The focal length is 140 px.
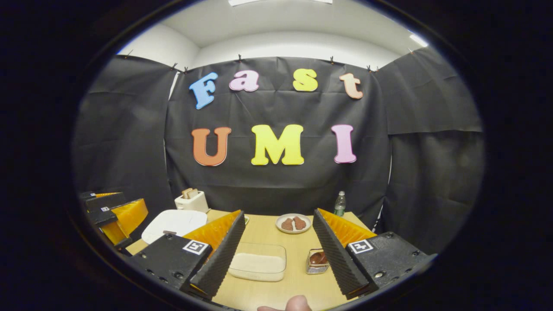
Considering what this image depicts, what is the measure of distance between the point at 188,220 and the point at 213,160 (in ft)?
1.94

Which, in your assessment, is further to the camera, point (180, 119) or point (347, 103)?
point (347, 103)

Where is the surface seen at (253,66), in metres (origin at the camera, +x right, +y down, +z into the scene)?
(-0.203, -0.903, 0.943)

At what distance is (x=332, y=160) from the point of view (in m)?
0.96

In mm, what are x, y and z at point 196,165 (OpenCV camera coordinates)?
(-617, 58, 936)

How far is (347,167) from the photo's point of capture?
95.0 cm

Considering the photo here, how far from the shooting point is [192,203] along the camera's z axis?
0.67 m

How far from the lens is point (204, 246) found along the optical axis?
0.06m

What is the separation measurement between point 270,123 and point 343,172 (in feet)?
2.21

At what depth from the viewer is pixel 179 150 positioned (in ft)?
2.95

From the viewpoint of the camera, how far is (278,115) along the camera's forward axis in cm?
99.0

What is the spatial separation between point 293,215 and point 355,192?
0.53 meters

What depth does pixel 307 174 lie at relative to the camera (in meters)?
0.96

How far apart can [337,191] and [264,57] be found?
4.712ft

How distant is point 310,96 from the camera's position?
3.244 ft

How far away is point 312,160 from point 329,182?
0.739 feet

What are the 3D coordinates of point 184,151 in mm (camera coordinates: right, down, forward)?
(-722, -62, 909)

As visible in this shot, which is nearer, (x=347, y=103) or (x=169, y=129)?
(x=169, y=129)

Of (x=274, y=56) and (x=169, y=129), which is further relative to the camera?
(x=274, y=56)

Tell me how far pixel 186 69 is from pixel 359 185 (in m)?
1.82

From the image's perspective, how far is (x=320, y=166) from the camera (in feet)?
3.14
